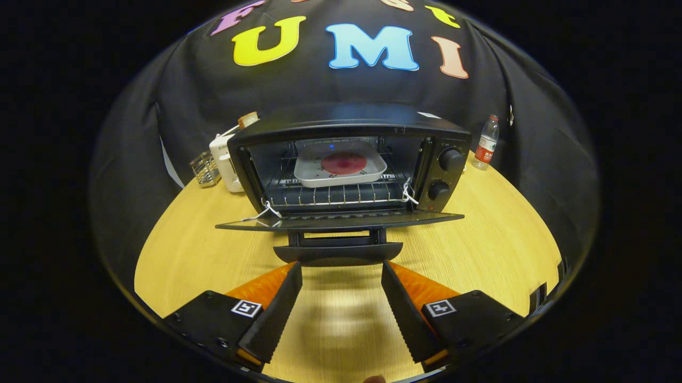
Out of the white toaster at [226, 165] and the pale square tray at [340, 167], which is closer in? Going with the pale square tray.
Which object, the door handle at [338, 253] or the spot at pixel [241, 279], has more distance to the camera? The spot at pixel [241, 279] is the more distant one.
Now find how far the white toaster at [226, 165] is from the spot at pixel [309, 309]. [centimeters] That's roughly 37.2 cm.
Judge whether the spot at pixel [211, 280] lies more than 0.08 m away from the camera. Yep.
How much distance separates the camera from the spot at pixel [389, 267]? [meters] Close to 0.129 m.
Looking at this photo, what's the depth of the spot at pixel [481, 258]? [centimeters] About 20.5 cm.
